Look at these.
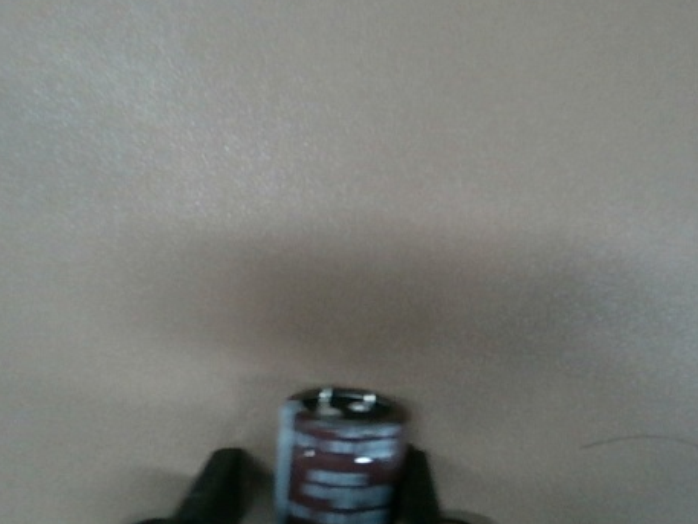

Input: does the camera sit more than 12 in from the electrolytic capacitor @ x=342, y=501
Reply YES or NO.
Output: NO
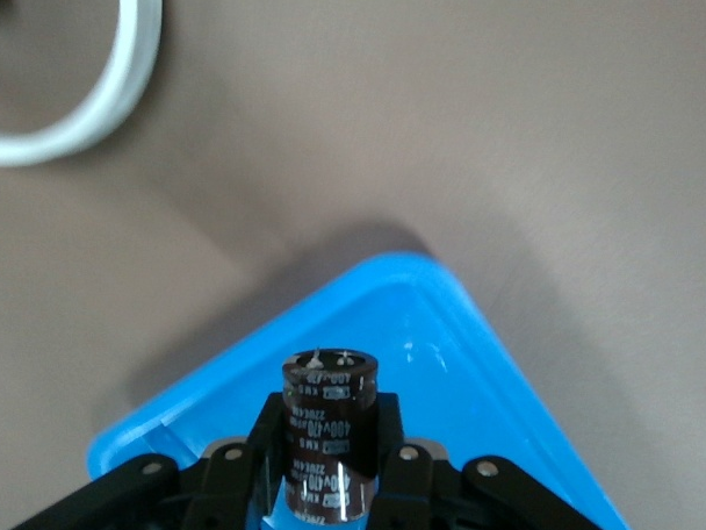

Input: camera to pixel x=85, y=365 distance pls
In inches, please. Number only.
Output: 11.4
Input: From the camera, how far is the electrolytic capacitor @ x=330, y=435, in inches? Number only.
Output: 5.1
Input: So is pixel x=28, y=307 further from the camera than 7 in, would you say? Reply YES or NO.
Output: YES
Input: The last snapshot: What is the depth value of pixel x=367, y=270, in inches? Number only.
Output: 8.6
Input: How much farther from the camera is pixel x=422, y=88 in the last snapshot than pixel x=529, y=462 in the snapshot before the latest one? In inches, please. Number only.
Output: 2.5
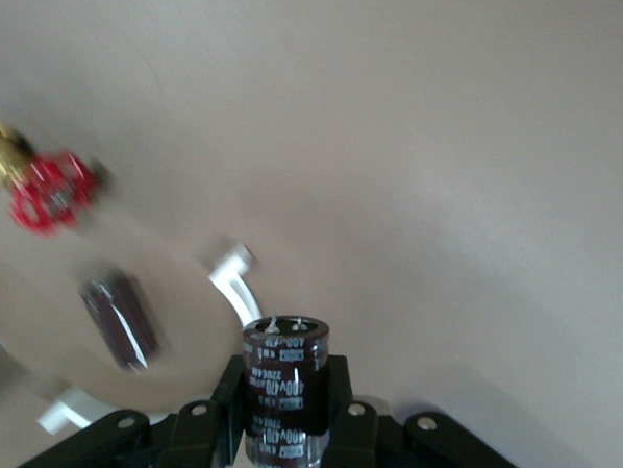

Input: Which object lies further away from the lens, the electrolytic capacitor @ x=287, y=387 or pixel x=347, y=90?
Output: pixel x=347, y=90
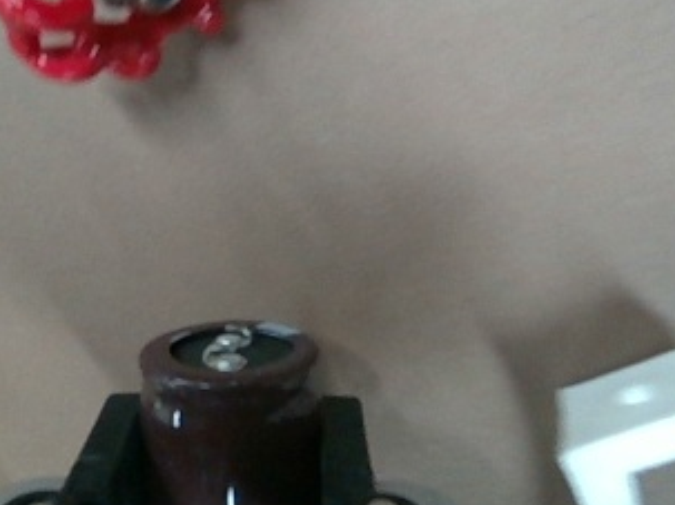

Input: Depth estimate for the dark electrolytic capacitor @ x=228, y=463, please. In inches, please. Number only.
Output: 5.4
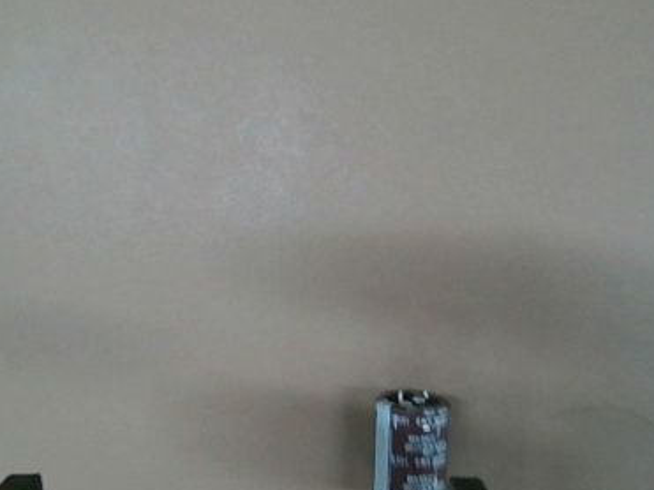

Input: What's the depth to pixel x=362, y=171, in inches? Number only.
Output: 11.4
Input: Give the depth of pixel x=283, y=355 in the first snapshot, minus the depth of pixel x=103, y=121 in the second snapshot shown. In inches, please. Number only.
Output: -2.3
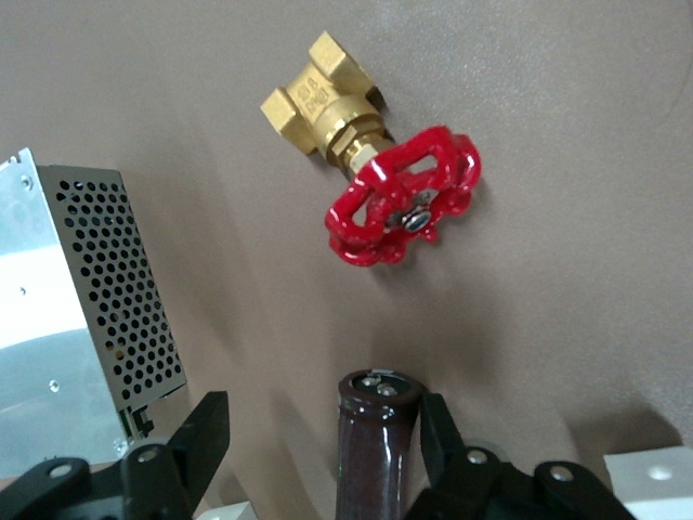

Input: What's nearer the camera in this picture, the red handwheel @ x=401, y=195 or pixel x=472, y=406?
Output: red handwheel @ x=401, y=195
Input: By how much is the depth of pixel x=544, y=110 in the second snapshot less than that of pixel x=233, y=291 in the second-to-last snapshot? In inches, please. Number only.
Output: 2.9
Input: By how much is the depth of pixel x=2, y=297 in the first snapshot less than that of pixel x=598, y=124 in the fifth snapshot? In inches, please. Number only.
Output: 5.3
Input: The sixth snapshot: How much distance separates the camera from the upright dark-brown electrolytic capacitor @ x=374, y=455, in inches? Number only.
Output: 5.6
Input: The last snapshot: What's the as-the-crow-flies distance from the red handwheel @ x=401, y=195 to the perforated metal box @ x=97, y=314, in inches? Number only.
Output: 5.4
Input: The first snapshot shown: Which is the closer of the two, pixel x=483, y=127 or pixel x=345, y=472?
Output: pixel x=345, y=472
